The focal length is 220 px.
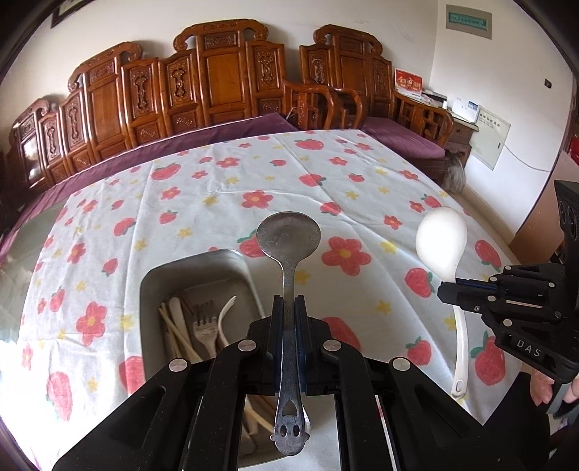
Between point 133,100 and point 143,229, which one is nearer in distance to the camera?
point 143,229

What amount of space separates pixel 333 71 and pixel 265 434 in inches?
61.66

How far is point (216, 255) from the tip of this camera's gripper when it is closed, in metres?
0.133

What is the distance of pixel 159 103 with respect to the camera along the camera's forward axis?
0.851 meters

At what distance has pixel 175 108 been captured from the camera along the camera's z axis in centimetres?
90.4

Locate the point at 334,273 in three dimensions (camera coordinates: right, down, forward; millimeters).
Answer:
(58, 35, 282)

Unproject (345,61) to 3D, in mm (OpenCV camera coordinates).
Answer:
(353, -1166, 1010)

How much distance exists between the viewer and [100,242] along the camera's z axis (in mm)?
306

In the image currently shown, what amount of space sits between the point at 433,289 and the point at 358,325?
13.3cm

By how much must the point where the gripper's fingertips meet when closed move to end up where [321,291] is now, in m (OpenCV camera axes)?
(0.040, 0.019, 0.135)

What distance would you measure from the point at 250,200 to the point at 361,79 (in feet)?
4.461

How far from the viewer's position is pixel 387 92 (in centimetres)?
119.0

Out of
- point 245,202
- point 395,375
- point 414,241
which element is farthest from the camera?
point 245,202

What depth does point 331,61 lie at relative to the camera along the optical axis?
99.6 cm

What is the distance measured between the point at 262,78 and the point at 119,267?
119.4cm

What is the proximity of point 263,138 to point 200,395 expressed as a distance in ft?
2.092

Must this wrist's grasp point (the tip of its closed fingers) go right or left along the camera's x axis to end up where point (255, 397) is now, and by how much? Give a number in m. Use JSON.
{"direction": "left", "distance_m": 0.032}

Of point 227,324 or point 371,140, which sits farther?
point 371,140

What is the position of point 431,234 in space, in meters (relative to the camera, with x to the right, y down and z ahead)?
(0.116, -0.009, 0.155)

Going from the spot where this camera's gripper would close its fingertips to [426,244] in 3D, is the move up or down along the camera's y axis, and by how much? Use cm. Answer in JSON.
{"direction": "up", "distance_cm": 3.6}

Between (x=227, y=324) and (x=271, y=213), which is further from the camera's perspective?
(x=271, y=213)

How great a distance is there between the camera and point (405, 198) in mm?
407

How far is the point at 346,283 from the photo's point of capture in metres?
0.273

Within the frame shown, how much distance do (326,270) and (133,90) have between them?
1320 millimetres

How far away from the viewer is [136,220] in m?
0.344

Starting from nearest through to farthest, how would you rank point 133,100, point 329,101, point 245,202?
point 245,202, point 329,101, point 133,100

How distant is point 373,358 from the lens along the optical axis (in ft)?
0.678
